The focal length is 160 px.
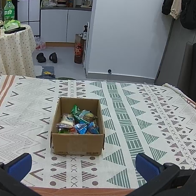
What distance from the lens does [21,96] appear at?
72.3cm

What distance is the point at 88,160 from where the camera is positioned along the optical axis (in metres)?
0.473

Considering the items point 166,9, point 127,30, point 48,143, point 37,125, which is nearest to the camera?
point 48,143

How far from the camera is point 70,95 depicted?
0.783m

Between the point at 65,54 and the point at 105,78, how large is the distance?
0.952 metres

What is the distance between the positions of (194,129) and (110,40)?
4.427 feet

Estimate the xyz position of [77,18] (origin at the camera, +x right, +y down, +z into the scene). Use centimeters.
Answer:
(-33.1, -144.3, 256.4)

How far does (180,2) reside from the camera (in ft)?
3.923

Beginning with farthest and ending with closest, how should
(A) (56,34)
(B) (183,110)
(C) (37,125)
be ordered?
(A) (56,34) > (B) (183,110) > (C) (37,125)

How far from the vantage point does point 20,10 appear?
269.5cm

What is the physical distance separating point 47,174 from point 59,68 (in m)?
1.822

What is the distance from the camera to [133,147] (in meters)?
0.544

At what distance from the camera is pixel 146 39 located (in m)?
1.730

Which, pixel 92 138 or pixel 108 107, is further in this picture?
pixel 108 107

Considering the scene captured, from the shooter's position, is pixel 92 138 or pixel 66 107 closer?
pixel 92 138

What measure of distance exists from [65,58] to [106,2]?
1.144 meters

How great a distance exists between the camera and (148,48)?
1.803m

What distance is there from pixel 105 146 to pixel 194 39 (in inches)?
55.59

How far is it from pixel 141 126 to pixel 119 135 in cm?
13.1

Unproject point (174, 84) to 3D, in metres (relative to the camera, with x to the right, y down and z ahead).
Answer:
(0.872, -0.176, 1.644)

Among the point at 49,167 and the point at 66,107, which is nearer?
the point at 49,167

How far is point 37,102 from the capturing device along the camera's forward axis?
0.700 m

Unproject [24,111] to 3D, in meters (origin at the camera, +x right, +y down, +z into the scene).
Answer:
(-0.319, 0.052, 0.636)
